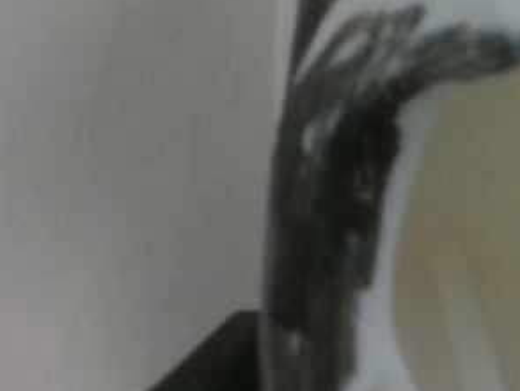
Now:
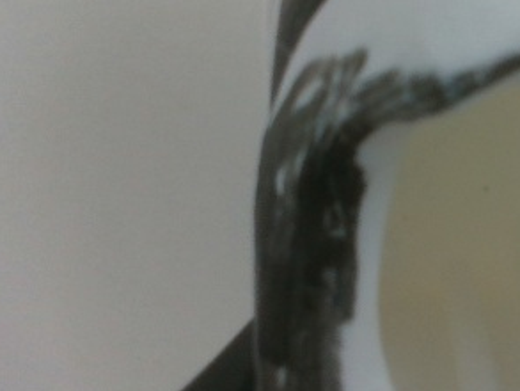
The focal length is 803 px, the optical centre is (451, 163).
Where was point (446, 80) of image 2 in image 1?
moved
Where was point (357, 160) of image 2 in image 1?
moved
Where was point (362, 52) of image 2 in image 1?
moved
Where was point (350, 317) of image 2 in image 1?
moved
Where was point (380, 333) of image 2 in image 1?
moved
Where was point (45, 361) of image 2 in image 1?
out of view
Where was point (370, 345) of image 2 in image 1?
moved
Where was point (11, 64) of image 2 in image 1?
out of view
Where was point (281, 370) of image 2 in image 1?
on the gripper
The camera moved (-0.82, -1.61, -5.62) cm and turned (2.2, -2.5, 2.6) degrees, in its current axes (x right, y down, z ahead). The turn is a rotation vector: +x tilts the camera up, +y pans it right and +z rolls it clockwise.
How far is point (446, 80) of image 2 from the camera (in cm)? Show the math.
Same point in image 1: it moved, so can't triangulate
Estimated depth ≈ 7.1 cm
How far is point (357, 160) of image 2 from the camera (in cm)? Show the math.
Same point in image 1: it moved, so can't triangulate
Estimated depth ≈ 7.2 cm
